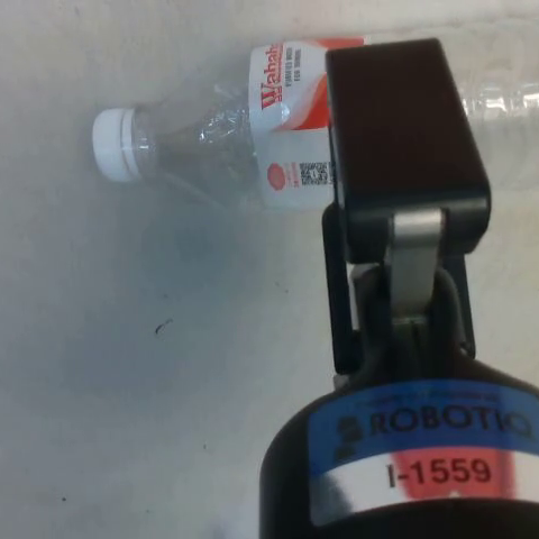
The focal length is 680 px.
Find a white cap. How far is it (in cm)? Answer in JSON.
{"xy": [113, 146], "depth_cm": 29.2}
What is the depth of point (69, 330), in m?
0.414
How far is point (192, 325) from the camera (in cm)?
41.3
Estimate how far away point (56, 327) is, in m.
0.412
